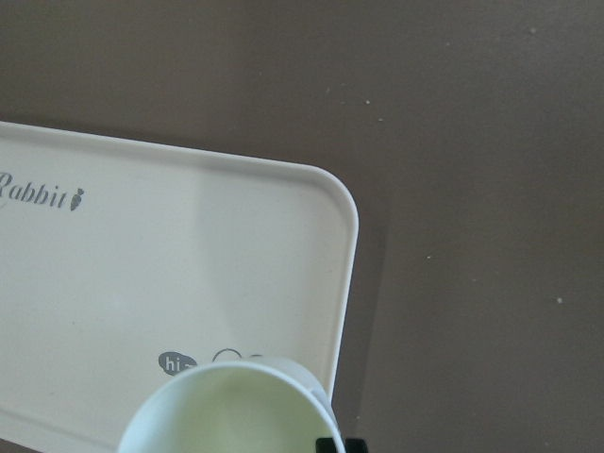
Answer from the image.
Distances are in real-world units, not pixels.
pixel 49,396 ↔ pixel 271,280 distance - 188 millimeters
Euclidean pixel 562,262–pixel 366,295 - 108 millimeters
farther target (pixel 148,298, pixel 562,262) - pixel 148,298
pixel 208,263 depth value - 282 millimeters
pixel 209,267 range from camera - 282 millimeters
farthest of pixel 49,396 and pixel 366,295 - pixel 49,396
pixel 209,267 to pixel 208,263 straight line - 3 millimeters
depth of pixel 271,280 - 273 millimeters
